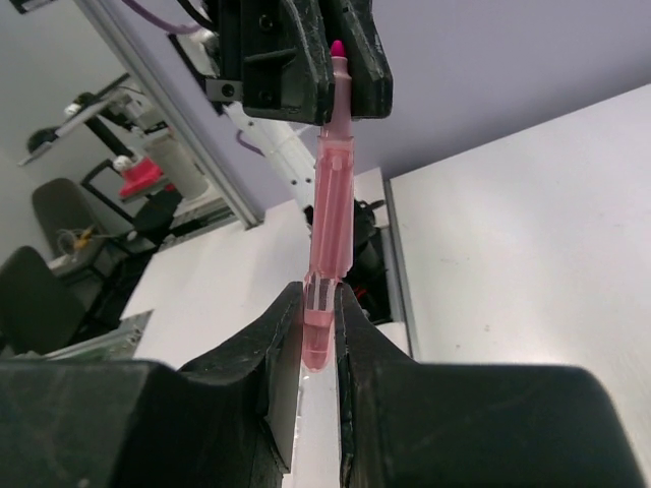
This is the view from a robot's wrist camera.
The range from the camera to the spot at pixel (527, 232) is 544 mm.
The spot at pixel (508, 322) sits 461 mm from the camera.
The spot at pixel (242, 471) has a depth from the camera of 66 mm.
Between the spot at pixel (422, 22) and the spot at pixel (43, 376), the object deeper in the scene is the spot at pixel (422, 22).
The 3D distance between the spot at pixel (43, 376) and the spot at pixel (127, 166) comes to 1490 mm.
From where the picture was taken, the spot at pixel (277, 449) is about 84 mm away.
